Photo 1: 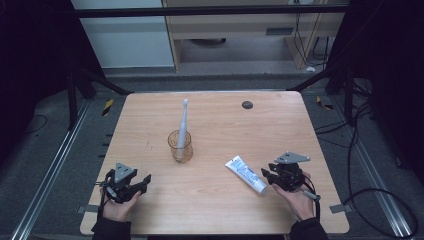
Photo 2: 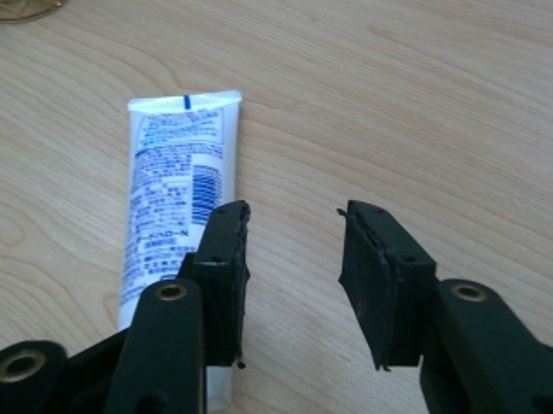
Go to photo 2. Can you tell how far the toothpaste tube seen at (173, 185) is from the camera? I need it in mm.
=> 149
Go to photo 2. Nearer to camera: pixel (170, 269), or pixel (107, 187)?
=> pixel (170, 269)
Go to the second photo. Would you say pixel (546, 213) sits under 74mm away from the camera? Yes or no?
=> No.
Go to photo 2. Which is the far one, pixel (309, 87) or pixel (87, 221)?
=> pixel (309, 87)
